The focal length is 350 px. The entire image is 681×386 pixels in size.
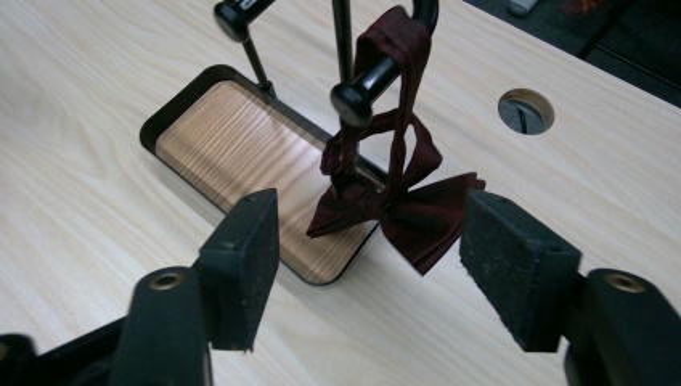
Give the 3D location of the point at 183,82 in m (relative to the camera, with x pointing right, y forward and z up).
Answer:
(-0.151, 0.337, 0.106)

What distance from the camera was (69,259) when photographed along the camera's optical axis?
0.903ft

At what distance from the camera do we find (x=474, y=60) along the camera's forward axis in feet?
1.10

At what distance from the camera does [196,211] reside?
287 millimetres

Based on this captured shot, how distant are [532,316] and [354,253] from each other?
7.62 inches

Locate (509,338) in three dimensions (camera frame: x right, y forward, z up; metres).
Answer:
(0.120, 0.245, -0.103)

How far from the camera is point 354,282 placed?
0.858ft

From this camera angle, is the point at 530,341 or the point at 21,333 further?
the point at 21,333

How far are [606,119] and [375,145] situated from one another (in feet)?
0.68

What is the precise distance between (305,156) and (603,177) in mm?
246

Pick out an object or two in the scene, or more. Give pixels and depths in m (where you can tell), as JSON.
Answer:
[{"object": "tray", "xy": [224, 140], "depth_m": 0.300}, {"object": "bow tie", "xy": [402, 201]}, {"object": "rack", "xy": [354, 87], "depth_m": 0.091}]

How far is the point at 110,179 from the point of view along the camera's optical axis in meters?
0.30

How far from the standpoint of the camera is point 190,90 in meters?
0.31

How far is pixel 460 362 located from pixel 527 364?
46 millimetres

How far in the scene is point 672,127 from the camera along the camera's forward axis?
0.985ft

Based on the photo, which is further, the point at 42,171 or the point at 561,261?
the point at 42,171

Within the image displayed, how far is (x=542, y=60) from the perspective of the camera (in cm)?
33.2

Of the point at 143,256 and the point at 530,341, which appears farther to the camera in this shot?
the point at 143,256
